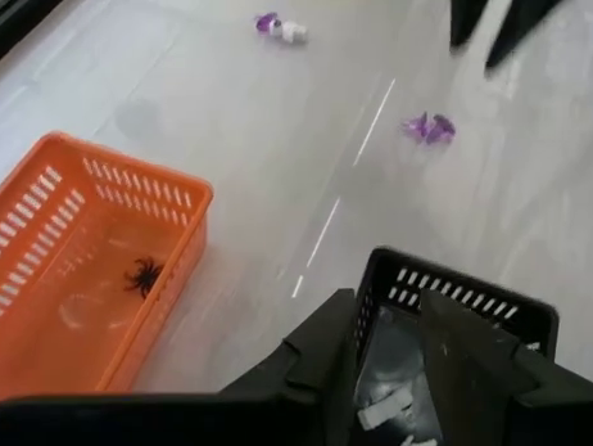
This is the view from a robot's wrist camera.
How big is the sideways gap from the hand to the orange tray at (14, 309), and which way (m)? A rough figure will do. Count right as positive.
=> -0.22
From where this photo was taken, how far away is the orange tray at (14, 309) (m)? A rough figure will do.
=> 0.25
vertical distance from gripper axis to the orange tray at (14, 309) (tool frame) (m)? A rough figure will do. Use signs: + is down.
=> 0.07
